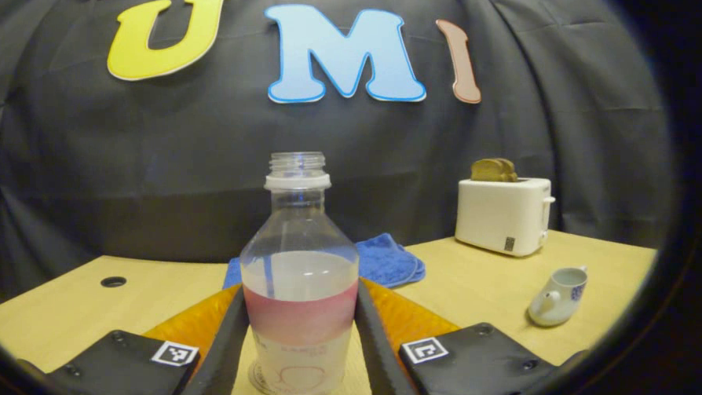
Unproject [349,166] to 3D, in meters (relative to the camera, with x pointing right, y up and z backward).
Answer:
(-0.002, 0.051, -0.358)

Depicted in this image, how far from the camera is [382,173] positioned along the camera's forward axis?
0.377m

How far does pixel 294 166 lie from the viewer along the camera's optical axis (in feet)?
0.380

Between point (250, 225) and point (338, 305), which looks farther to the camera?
point (250, 225)

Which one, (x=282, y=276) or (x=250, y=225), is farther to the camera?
(x=250, y=225)

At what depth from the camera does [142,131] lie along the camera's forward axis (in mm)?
257

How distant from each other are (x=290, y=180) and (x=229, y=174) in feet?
0.786

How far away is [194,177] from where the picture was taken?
0.967ft

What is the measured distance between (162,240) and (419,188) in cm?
41.8

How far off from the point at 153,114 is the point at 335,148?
0.915ft

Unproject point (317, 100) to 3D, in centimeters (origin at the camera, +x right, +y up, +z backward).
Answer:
(-4.3, 15.6, -32.7)

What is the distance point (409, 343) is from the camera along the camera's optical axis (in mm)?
80

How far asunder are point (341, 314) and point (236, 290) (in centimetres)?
6.4

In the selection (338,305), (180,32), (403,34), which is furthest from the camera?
(403,34)

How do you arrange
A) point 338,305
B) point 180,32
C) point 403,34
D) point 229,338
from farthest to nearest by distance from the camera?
point 403,34 > point 180,32 > point 338,305 > point 229,338

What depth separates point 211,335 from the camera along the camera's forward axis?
80 millimetres

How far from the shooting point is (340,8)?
0.322 m

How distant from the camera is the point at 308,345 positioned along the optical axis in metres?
0.116

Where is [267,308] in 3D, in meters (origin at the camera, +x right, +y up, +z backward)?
(-0.038, -0.065, -0.111)

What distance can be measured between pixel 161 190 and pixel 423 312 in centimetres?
35.9

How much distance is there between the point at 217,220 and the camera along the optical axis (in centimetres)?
31.7

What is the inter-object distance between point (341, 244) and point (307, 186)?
0.038 meters

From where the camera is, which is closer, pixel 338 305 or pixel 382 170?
pixel 338 305
